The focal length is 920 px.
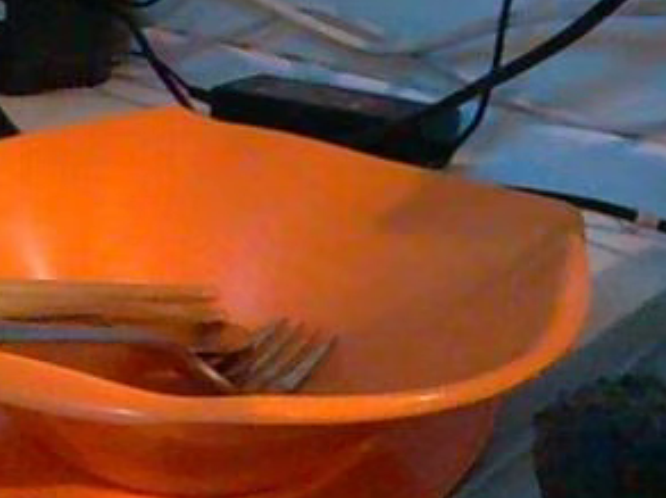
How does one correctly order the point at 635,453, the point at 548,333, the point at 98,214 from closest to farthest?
1. the point at 635,453
2. the point at 548,333
3. the point at 98,214

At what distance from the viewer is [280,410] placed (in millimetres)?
144

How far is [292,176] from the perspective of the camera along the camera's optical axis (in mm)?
312

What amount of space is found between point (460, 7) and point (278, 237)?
0.242m

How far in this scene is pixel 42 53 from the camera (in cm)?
59.0

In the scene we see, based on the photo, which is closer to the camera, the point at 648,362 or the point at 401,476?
the point at 401,476

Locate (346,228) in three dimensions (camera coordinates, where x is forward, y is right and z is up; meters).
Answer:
(0.299, 0.003, 0.006)

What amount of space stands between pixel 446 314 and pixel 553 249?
33 millimetres

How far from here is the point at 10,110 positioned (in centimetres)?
55.5

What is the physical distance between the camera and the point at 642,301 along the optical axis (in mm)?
386

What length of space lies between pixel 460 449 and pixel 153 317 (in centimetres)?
9.1

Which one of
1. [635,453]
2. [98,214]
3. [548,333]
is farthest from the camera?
[98,214]

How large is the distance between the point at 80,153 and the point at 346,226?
0.092 meters

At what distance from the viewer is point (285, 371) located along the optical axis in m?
0.270

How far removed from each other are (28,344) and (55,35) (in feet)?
1.511

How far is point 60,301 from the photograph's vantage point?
0.193 m

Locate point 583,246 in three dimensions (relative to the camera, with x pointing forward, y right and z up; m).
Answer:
(0.248, 0.063, 0.000)

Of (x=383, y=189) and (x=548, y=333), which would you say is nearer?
(x=548, y=333)

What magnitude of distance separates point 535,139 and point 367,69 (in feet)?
0.359

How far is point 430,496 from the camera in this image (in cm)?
23.0

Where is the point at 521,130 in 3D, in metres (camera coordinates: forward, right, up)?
(0.494, 0.094, 0.060)

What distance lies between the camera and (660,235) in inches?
17.55
